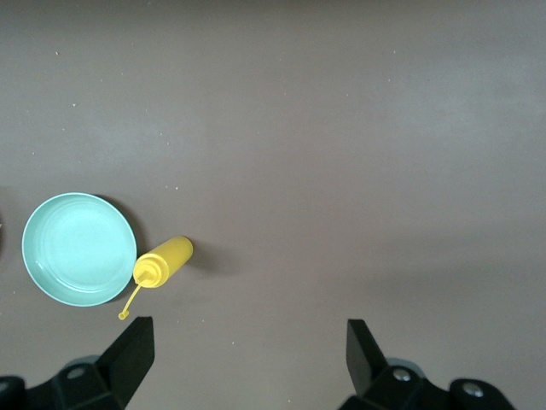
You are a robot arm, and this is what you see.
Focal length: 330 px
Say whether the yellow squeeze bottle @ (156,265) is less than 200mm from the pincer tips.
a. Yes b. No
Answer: b
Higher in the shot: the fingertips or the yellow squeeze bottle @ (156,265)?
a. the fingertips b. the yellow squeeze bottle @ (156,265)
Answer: b
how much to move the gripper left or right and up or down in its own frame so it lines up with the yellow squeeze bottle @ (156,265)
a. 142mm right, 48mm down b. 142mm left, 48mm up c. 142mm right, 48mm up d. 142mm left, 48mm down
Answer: d
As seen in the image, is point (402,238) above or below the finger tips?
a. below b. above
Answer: b
